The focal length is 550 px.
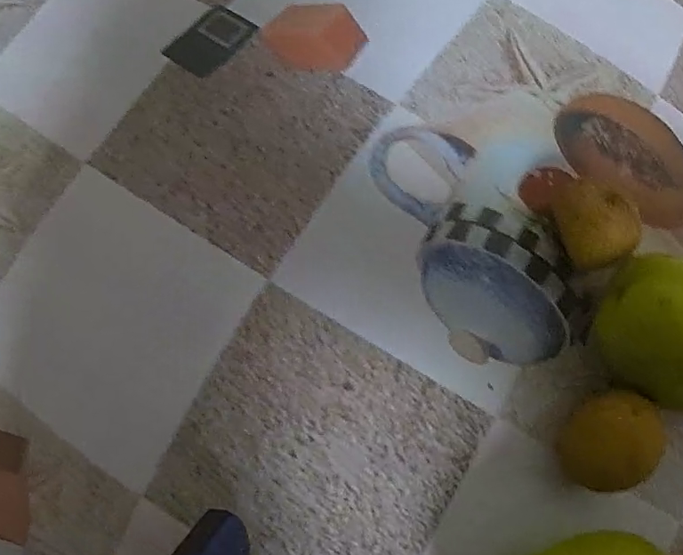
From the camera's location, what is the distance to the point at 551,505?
4.80 inches

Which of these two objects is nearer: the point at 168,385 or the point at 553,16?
the point at 168,385

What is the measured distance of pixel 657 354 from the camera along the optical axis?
0.109 m

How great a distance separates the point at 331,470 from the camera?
0.403ft

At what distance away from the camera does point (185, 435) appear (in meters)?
0.123

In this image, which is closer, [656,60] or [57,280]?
[57,280]

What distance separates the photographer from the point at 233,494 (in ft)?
0.393

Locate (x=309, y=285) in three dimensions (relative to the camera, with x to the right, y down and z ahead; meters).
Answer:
(-0.008, 0.002, 0.136)

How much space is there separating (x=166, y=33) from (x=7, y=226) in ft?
0.240

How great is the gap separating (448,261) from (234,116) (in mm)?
72

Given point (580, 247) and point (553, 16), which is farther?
point (553, 16)

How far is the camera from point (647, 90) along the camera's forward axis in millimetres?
157

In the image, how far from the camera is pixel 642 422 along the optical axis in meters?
0.109

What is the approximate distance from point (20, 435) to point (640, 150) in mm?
197

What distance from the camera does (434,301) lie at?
0.136 metres

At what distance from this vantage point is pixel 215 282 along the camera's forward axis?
13.5cm

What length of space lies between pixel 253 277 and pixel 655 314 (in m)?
0.096

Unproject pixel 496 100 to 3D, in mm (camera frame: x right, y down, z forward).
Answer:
(44, -54, 153)

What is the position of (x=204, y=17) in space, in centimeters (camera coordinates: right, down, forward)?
(-4.7, -8.2, 15.7)

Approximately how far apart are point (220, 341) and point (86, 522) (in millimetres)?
57
